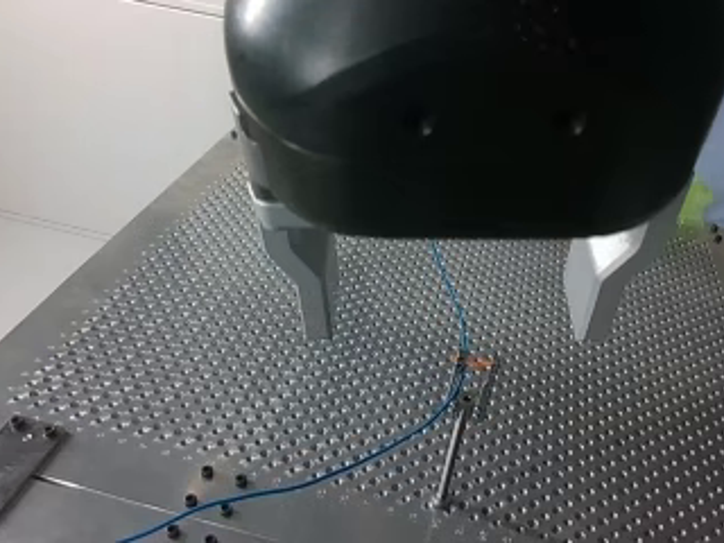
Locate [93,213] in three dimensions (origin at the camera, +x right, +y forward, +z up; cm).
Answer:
(-75.9, 201.5, 16.3)

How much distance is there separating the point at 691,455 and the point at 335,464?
0.35m

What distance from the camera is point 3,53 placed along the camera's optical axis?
177.3 centimetres

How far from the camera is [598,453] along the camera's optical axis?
0.64 metres

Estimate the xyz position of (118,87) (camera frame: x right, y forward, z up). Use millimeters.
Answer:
(-594, 1747, 451)

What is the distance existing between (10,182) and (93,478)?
1.69 m

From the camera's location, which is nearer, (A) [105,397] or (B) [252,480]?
(B) [252,480]

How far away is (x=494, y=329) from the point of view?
0.79 meters

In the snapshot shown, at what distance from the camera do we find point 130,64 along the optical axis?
67.03 inches

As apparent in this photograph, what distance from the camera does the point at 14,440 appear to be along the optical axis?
59.5 cm

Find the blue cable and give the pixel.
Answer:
[449, 290]

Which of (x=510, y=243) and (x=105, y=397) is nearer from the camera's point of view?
(x=105, y=397)

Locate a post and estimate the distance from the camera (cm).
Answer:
(451, 451), 54.8 cm

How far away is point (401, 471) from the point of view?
60.5 cm

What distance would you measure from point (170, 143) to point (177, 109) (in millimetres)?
104

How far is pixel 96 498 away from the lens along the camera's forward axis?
55.9 centimetres

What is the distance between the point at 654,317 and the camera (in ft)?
2.73

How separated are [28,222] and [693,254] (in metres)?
1.84

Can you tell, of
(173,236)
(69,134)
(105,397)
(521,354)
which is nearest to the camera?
(105,397)
